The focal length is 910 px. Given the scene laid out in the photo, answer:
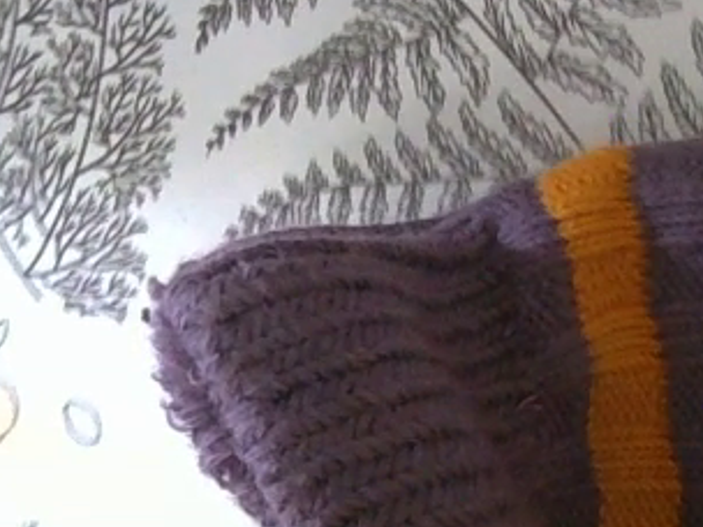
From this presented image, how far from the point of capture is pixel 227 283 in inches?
2.77

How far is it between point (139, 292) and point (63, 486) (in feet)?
0.089

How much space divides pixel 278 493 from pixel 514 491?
2.0 centimetres

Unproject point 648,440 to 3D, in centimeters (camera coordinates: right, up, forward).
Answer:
(3.0, -1.8, 8.8)

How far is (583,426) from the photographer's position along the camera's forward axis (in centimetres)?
8.9

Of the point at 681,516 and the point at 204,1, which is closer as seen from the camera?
the point at 681,516

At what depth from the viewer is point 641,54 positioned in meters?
0.103

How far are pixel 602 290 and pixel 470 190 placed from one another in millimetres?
24

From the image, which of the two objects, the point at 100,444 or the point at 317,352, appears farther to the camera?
the point at 100,444

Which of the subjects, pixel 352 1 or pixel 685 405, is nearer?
pixel 685 405

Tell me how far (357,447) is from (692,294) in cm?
4.1

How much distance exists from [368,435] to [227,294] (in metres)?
0.015

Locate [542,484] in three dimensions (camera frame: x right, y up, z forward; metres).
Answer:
(0.019, -0.022, 0.089)

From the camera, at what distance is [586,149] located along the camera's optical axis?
0.104m

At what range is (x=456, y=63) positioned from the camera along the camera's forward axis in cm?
10.9

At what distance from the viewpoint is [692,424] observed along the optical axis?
0.286 ft

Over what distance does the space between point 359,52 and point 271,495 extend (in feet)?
0.206

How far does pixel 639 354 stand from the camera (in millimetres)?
88

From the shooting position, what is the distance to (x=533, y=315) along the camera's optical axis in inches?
3.55

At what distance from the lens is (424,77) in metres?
0.110

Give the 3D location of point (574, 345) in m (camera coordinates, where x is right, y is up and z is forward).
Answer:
(0.023, -0.008, 0.089)
